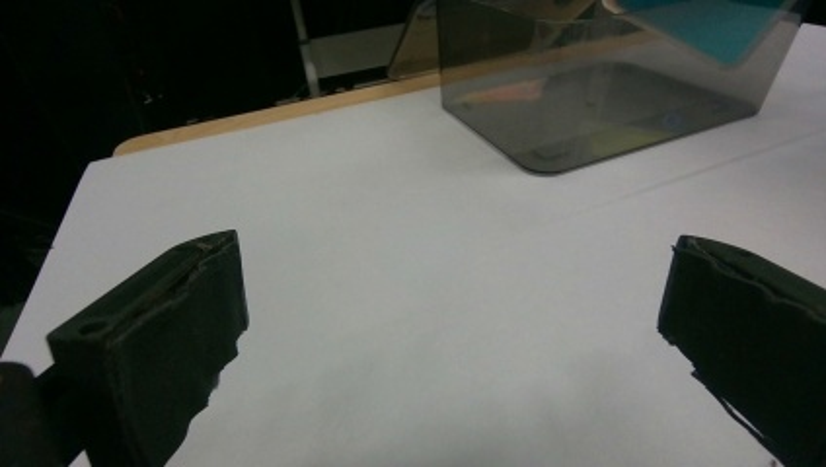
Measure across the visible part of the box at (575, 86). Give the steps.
Actual size ≈ 25.3 cm
Edges: (443, 86), (768, 86)
Apparent size = 768 − 443 = 325 px
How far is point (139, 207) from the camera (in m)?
0.304
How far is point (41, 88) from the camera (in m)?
1.179
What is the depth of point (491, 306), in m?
0.207
